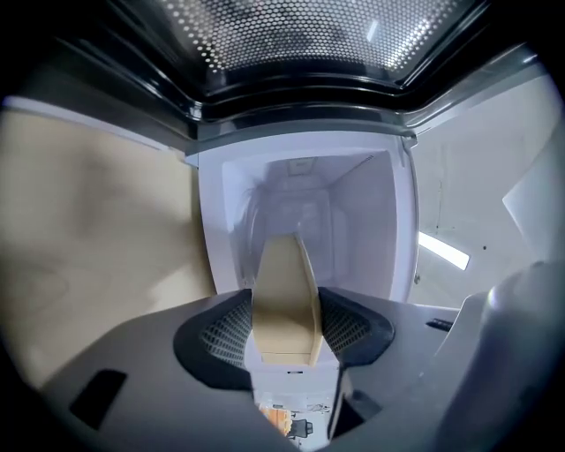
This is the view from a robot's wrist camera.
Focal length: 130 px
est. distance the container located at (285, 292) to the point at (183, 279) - 10.7 centimeters
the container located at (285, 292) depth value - 9.2 centimeters
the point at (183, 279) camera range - 11.2 centimeters
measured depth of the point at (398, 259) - 11.8 centimeters
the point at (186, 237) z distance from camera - 12.6 centimeters
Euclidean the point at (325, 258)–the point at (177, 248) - 37.7 centimeters
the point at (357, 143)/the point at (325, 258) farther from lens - the point at (325, 258)
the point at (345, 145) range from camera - 11.6 centimeters
